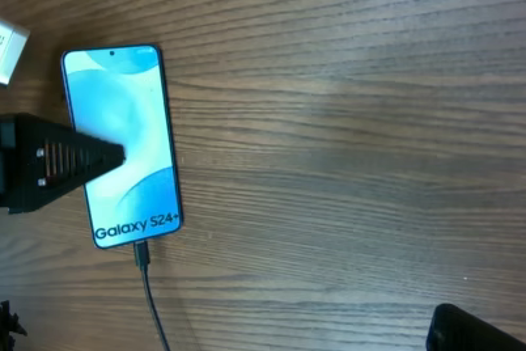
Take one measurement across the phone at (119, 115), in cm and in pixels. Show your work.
Actual size ≈ 15.6 cm
Opposite edges: (109, 48), (140, 239)
Size in pixels = √((140 − 109)² + (239 − 48)²) = 193 px
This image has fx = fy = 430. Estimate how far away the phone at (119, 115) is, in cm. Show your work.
Depth = focal length × actual size ÷ size in pixels = 430 × 15.6 ÷ 193 = 34.8 cm
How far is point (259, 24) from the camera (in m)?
0.312
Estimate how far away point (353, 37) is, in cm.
29.1
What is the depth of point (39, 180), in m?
0.296
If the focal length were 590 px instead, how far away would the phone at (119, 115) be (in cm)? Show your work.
Depth = focal length × actual size ÷ size in pixels = 590 × 15.6 ÷ 193 = 47.7 cm
